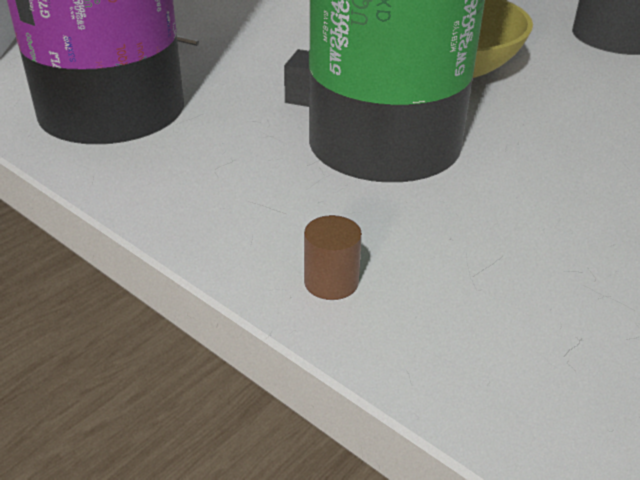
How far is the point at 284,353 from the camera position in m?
0.258

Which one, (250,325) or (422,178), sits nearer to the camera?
(250,325)

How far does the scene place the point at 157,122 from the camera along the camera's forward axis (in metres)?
0.371

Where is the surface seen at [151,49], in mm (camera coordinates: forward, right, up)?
(349, -79, 90)

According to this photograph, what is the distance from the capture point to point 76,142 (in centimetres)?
36.4

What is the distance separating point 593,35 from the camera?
0.460 meters

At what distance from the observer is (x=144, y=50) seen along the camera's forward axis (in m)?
0.346

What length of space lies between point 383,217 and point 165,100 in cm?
13.1

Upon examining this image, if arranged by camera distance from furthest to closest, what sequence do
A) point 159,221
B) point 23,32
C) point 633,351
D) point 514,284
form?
1. point 23,32
2. point 159,221
3. point 514,284
4. point 633,351

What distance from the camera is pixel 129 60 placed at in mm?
343

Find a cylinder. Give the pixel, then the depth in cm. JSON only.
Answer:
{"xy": [332, 257], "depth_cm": 26.5}

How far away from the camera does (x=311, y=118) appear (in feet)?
1.155

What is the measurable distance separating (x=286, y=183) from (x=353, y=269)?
0.080m

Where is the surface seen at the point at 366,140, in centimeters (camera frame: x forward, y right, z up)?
(32.9, 2.1, 4.4)

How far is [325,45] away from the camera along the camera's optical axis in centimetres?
31.6

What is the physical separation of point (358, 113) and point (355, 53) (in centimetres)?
2.7

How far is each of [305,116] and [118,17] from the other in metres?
0.107

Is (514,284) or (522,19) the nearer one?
(514,284)
